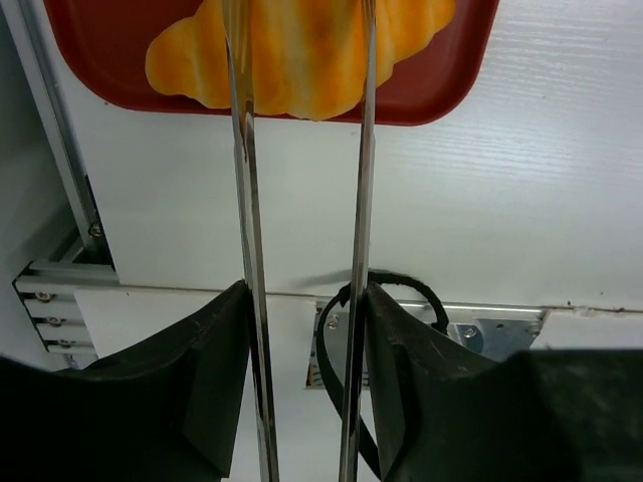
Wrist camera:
- pixel (547, 210)/pixel (83, 223) farther from lens: pixel (83, 223)
- pixel (426, 233) depth from viewpoint: 30 cm
- range pixel (547, 210) to pixel (83, 223): 37 cm
- shallower of pixel (324, 306) and pixel (76, 98): pixel (76, 98)
- farther object (pixel (626, 271) | pixel (439, 116)): pixel (626, 271)
- spatial distance pixel (76, 98) to pixel (626, 271): 42 cm
- point-to-point distance pixel (426, 233)–pixel (439, 116): 10 cm
